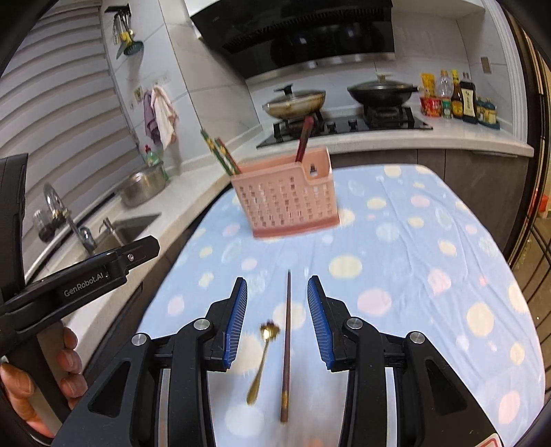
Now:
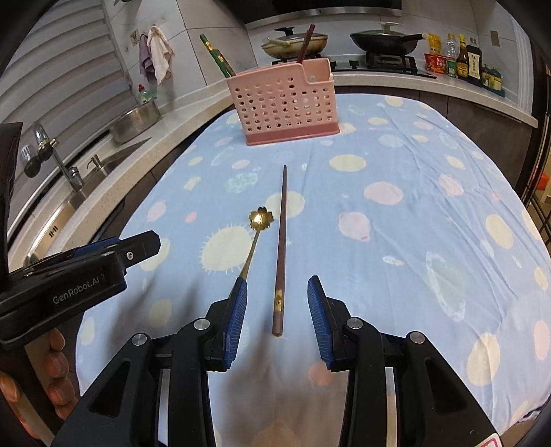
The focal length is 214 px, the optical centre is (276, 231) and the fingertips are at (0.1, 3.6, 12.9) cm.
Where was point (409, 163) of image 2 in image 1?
[402, 261]
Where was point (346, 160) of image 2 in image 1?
[345, 263]
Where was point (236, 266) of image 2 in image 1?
[251, 370]
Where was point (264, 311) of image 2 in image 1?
[274, 406]
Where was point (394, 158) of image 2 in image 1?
[388, 256]
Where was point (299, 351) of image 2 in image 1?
[300, 432]
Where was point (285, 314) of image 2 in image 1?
[290, 408]
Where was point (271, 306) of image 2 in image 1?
[279, 402]
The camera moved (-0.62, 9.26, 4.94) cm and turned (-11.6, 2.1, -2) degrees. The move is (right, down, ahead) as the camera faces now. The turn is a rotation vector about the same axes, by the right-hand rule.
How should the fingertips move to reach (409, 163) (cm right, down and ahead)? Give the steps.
Same point in image 1: (402, 261)
Lens distortion: too large to triangulate
Depth: about 25.6 cm
Right of the camera: about 19.3 cm
Down from the camera: about -9.8 cm
From the fingertips = (right, down, depth) - fingertips = (19.3, -9.8, 25.6) - (0.1, 3.6, 12.9) = (19.2, -13.4, 12.7) cm
Would the fingertips close on that exact spot? no
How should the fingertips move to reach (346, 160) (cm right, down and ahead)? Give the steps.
Same point in image 1: (345, 263)
Lens distortion: too large to triangulate
Depth: about 29.1 cm
Right of the camera: about 10.3 cm
Down from the camera: about -10.4 cm
From the fingertips = (right, down, depth) - fingertips = (10.3, -10.4, 29.1) - (0.1, 3.6, 12.9) = (10.2, -14.0, 16.2) cm
Would the fingertips close on that exact spot? no
